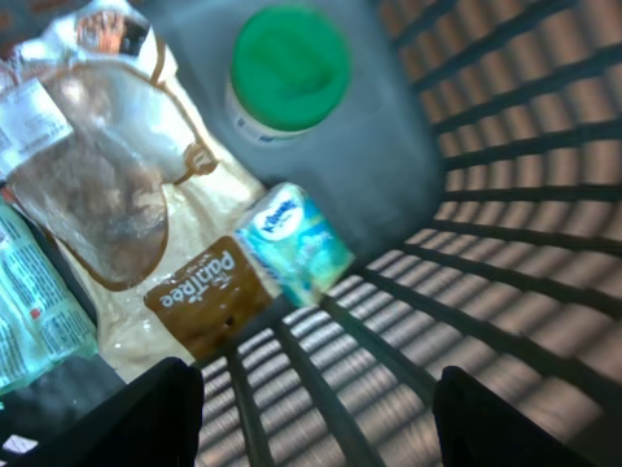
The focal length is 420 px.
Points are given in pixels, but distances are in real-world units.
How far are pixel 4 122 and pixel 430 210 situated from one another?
0.952 ft

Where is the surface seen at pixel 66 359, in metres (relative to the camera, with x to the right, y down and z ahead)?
(-0.163, 0.085, 0.282)

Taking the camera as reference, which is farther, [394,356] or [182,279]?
[182,279]

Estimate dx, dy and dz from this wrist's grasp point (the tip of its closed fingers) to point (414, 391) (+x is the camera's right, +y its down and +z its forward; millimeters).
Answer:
(41, 29, 71)

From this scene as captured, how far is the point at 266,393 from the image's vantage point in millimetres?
217

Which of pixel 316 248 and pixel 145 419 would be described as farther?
pixel 316 248

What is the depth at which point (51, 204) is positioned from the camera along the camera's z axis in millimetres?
253

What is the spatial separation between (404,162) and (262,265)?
141 millimetres

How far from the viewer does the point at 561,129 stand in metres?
0.23

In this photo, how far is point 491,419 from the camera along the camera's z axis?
0.07 meters

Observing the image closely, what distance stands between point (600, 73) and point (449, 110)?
0.350ft

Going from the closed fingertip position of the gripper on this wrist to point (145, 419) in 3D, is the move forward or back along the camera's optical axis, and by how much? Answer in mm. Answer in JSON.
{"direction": "back", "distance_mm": 23}

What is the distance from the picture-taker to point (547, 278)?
0.19 m

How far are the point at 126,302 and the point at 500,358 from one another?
0.21m

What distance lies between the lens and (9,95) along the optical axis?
0.24 meters

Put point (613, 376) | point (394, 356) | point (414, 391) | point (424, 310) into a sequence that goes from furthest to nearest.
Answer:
point (424, 310)
point (394, 356)
point (414, 391)
point (613, 376)

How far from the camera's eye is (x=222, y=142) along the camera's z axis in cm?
29.9

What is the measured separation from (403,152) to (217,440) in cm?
24.2

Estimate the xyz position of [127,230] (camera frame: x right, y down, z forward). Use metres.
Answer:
(-0.113, -0.002, 0.262)

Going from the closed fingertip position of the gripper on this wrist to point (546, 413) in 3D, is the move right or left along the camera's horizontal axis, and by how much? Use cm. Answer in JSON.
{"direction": "right", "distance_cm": 7.3}

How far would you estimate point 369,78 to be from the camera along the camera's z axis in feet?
1.07

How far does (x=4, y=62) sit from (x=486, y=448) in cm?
30.6

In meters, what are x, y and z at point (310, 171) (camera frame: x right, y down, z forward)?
(0.000, -0.046, 0.319)

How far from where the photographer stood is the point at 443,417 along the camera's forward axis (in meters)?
0.09

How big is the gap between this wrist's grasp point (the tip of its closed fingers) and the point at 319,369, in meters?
0.12

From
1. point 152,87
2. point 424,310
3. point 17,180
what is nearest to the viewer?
point 424,310

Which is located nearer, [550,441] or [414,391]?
[550,441]
